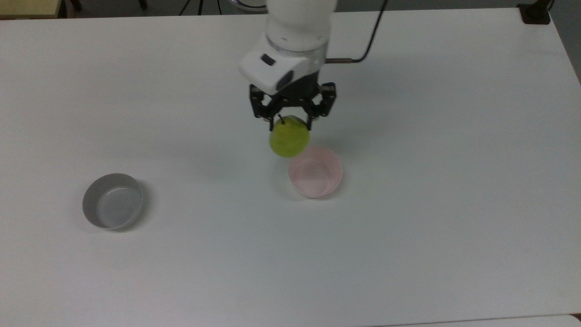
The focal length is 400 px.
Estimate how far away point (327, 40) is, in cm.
53.2
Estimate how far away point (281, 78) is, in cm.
52.4
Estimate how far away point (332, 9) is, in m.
0.489
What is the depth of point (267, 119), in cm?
69.1
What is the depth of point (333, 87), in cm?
65.4
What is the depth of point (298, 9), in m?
0.463
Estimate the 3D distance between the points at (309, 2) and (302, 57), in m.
0.083
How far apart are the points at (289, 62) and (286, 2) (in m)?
0.083
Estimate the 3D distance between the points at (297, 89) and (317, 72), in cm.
3.8
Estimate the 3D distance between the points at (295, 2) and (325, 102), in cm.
23.4
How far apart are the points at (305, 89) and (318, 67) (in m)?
0.046
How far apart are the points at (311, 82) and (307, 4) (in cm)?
14.6
